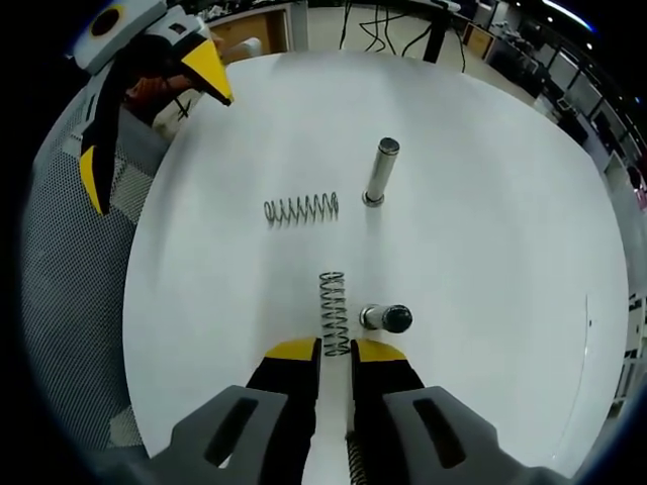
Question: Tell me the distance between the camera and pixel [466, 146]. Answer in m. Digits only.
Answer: 0.183

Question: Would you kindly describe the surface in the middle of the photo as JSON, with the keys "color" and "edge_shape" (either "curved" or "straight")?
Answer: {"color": "white", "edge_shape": "curved"}

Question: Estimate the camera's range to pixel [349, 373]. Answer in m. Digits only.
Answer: 0.119

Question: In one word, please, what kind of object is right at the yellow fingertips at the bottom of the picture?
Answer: Spring

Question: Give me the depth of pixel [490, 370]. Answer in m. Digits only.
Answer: 0.113

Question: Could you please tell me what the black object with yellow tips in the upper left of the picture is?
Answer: It appears to be another robotic gripper.

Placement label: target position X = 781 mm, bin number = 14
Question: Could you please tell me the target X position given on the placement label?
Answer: The target X position is 781 mm.

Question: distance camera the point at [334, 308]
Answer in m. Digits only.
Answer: 0.133

